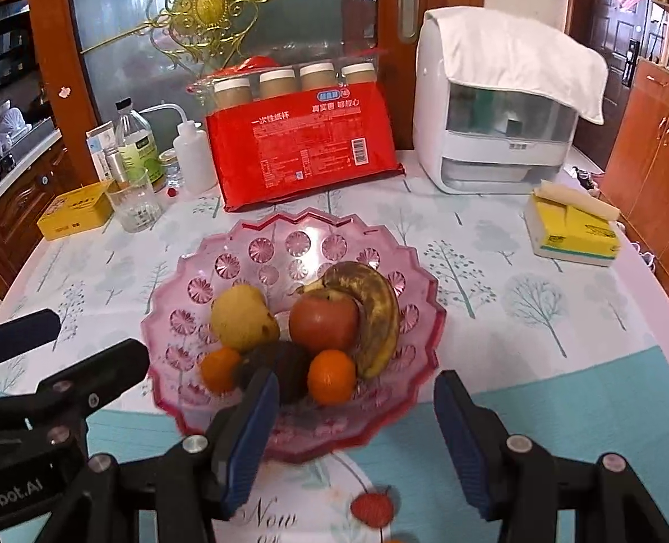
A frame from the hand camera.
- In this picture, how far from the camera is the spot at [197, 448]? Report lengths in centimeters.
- 7.0 cm
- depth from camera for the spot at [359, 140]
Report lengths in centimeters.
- 49.9 cm
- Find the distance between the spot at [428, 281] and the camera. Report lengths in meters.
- 0.303 m
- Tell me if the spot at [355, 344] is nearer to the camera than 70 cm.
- Yes
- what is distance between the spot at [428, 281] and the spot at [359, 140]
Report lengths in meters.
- 0.291 m
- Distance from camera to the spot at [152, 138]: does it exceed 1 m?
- No
